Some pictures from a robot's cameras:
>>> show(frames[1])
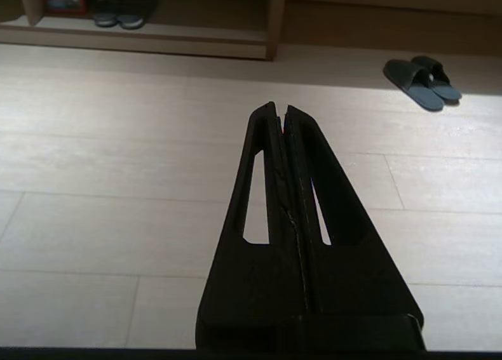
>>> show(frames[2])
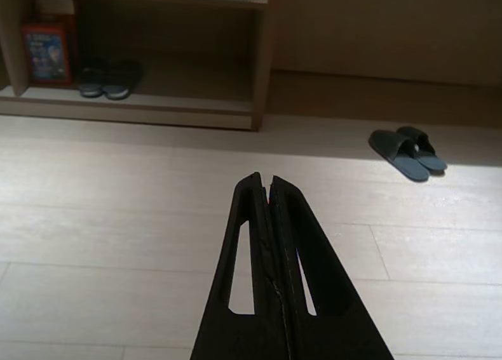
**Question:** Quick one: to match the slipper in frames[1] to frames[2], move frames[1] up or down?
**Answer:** down

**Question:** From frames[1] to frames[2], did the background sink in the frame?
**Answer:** yes

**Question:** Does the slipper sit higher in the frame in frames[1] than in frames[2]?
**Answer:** yes

